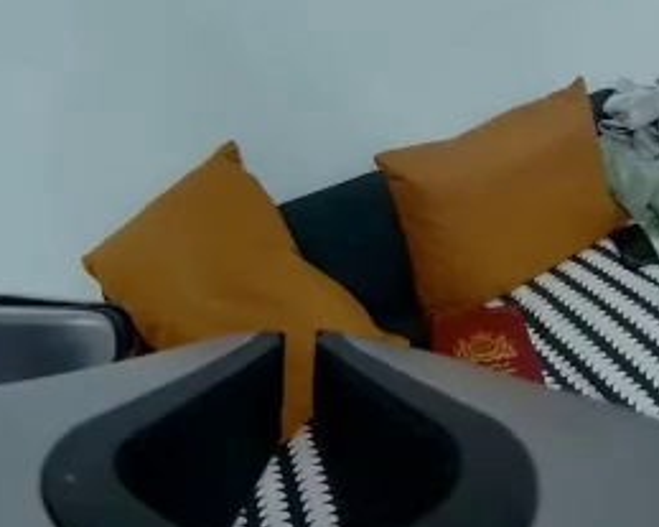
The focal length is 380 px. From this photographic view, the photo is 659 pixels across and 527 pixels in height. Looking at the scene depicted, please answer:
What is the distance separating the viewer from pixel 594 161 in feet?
2.446

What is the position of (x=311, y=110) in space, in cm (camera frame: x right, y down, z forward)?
(-3.7, -32.2, 77.1)

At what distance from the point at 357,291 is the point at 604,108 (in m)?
0.819

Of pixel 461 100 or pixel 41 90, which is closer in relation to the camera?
pixel 41 90

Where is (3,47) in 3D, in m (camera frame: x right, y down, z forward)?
(-0.673, -0.394, 0.546)

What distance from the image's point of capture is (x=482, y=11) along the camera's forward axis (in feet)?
2.424

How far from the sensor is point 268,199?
75.4cm

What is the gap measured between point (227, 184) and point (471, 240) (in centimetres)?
49.2

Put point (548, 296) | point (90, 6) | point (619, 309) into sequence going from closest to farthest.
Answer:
point (90, 6), point (619, 309), point (548, 296)

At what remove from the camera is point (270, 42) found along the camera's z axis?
682 millimetres

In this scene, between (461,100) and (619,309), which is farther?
(461,100)

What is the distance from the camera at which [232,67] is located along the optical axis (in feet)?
2.267

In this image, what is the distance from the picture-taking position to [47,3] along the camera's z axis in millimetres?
532

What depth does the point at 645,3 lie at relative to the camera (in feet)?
2.681

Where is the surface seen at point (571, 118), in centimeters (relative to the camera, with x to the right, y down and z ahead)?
(52.5, -28.1, 70.9)

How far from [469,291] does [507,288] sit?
0.100 meters

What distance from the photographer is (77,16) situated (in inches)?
22.14

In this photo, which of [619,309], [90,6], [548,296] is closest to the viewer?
[90,6]

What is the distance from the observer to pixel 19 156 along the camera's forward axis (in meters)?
0.664

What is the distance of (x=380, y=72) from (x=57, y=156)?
731mm

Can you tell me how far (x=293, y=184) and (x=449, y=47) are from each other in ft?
1.583

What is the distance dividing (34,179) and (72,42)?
12.27 inches
